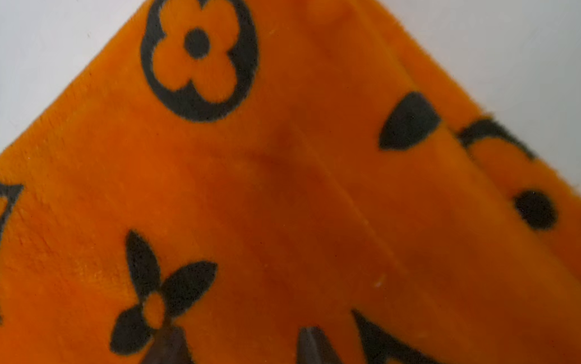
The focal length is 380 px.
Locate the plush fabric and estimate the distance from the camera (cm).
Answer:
[280,175], 14.5 cm

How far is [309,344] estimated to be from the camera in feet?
0.311

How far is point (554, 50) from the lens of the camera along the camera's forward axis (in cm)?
14.2

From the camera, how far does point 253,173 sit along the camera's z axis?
5.74 inches

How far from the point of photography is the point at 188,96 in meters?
0.145

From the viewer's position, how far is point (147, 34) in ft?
0.489

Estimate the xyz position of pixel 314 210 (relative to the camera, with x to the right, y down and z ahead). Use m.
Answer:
(0.008, 0.009, 0.143)

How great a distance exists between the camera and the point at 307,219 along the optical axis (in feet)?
0.473

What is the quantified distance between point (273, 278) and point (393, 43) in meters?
0.092

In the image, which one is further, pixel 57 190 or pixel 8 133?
pixel 8 133

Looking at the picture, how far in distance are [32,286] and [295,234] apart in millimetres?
112

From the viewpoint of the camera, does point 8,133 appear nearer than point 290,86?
No

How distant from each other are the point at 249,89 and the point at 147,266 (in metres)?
0.077

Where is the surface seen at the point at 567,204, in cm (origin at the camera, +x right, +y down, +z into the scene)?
(8.3, 0.5, 13.1)

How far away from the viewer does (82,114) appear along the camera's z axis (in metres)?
0.153

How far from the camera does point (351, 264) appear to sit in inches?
5.57

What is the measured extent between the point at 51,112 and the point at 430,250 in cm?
16.4
